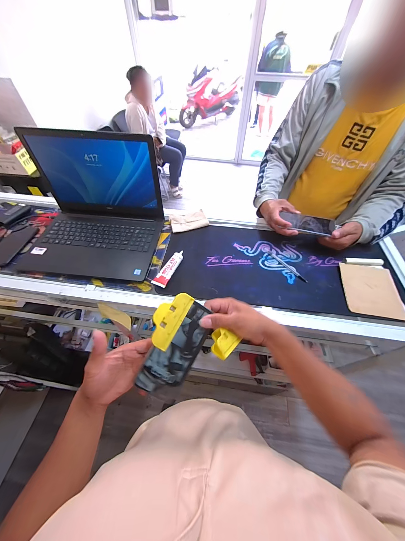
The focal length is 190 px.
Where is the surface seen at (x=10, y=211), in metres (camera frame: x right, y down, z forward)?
(-0.663, -0.204, 0.667)

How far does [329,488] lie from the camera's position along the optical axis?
20.7 centimetres

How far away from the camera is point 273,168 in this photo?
0.76 metres

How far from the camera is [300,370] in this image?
346mm

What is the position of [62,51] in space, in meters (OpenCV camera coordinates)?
(-0.941, -1.476, 1.301)

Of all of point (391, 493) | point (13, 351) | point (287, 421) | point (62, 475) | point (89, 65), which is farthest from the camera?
point (89, 65)

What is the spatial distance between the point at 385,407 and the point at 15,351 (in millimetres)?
2265

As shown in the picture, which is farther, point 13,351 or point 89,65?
point 89,65

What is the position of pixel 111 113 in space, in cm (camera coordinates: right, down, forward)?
(-87.9, -151.9, 186.7)

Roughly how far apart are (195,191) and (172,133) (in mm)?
745

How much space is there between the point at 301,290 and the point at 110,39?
252.0 centimetres

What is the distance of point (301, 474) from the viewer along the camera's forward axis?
22.1 centimetres

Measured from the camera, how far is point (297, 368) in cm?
34.8

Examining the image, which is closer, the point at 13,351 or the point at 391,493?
the point at 391,493

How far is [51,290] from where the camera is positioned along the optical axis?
52.6 cm

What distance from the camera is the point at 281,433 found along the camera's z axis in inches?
45.16

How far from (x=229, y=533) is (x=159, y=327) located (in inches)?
8.72

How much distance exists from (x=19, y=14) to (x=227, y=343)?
1.94m

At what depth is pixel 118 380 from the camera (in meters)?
0.33

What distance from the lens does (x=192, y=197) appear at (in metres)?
2.44

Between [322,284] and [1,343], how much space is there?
1447 mm

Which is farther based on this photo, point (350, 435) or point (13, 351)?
point (13, 351)

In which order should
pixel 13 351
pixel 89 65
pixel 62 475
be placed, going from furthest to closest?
pixel 89 65 > pixel 13 351 > pixel 62 475
